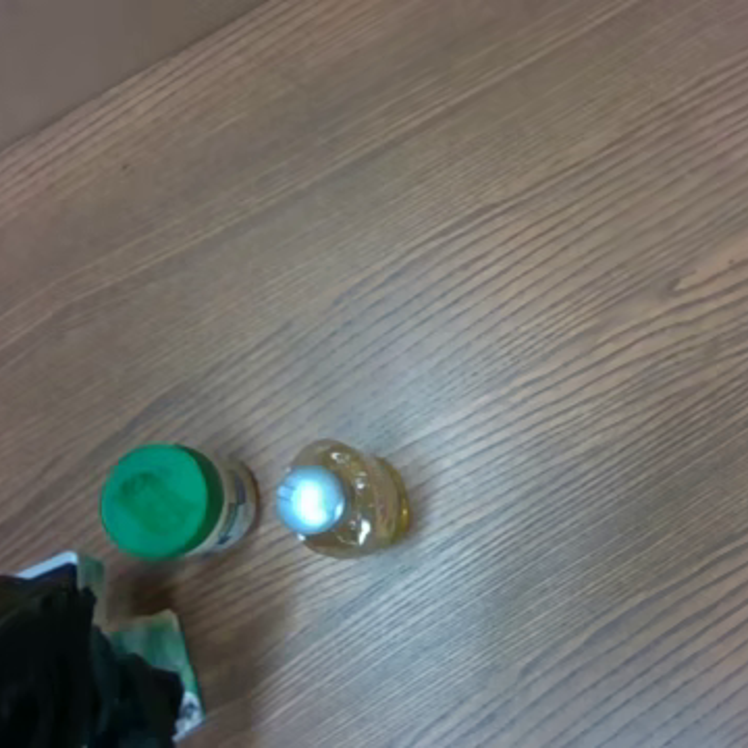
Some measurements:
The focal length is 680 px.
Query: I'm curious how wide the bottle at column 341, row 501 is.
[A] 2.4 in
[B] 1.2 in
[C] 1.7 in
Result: A
